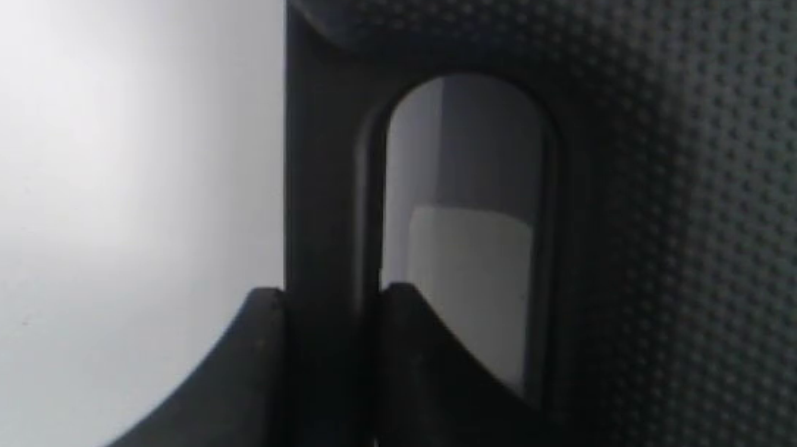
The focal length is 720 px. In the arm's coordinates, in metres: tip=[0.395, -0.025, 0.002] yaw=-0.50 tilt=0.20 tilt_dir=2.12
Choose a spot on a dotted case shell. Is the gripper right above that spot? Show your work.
Dotted case shell: at (592, 34)
Going straight down, the gripper lands at: (334, 369)
Offset right in the image: about 0.032 m
Offset up in the image: about 0.056 m
Image right, in the arm's axes = (cos(yaw), sin(yaw)) = (cos(-0.50), sin(-0.50)) = (0.878, -0.479)
Image up, in the arm's axes = (-sin(yaw), cos(yaw)) = (0.479, 0.878)
Move = offset right * image right + offset up * image up = 0.032 * (0.878, -0.479) + 0.056 * (0.479, 0.878) = (0.055, 0.034) m
New position = tip + move = (0.395, -0.025) + (0.055, 0.034) = (0.450, 0.009) m
Length of the move = sqrt(0.055^2 + 0.034^2) = 0.065 m
Lined up (within 0.02 m)? 0.065 >= 0.02, so no
